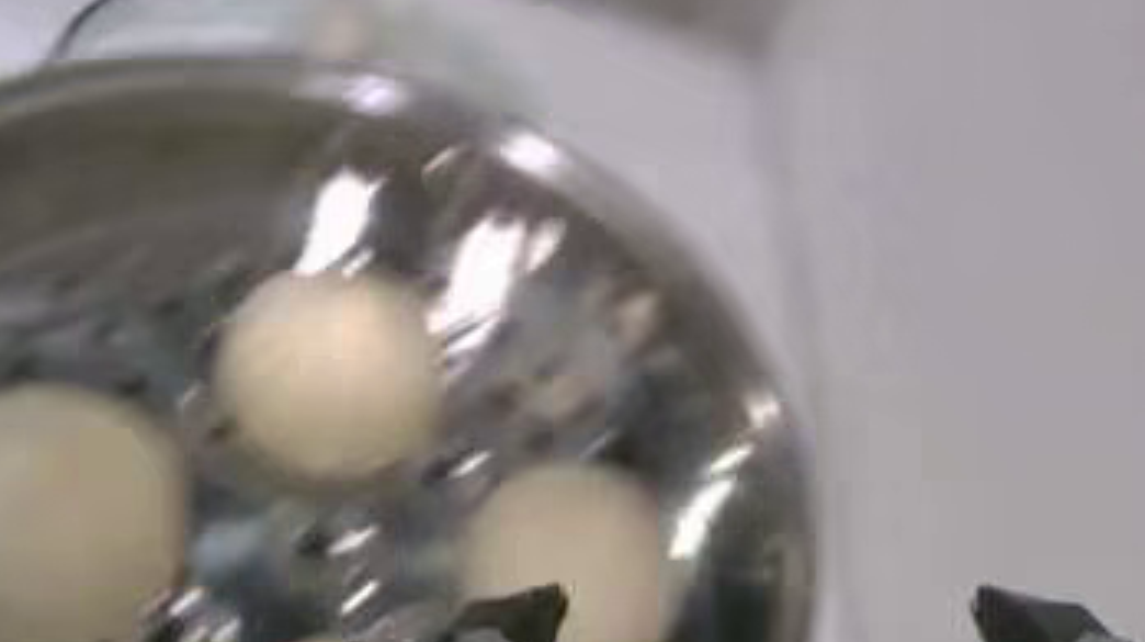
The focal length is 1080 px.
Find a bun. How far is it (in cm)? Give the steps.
Position in the image: (320, 367)
Edge pixels: (215, 378), (442, 378)
Size in the image = 442 − 215 = 227 px
Actual size ≈ 7.2 cm
Depth = focal length × actual size / size in the image = 1080 × 7.2 / 227 = 34.3 cm
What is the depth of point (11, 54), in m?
0.59
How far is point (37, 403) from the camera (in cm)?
29.1
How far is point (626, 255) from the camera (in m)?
0.40
